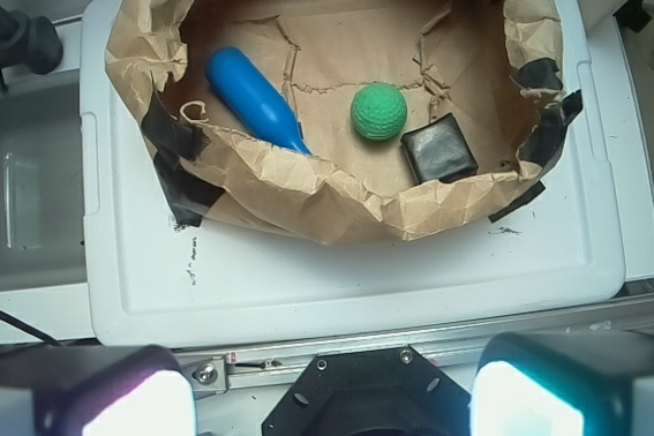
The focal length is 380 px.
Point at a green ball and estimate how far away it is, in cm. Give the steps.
Position in the image: (380, 110)
Endpoints: (378, 83), (378, 141)
Apparent size = 141 - 83 = 58 px
Actual size ~ 4.0 cm
Depth = focal length * actual size / apparent size = 380 * 4.0 / 58 = 26.2 cm
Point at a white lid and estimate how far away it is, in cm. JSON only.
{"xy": [351, 286], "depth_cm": 28.8}
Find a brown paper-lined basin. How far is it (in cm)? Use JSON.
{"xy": [316, 200], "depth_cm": 18.8}
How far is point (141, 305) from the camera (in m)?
0.292
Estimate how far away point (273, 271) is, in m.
0.291
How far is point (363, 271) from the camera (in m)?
0.288
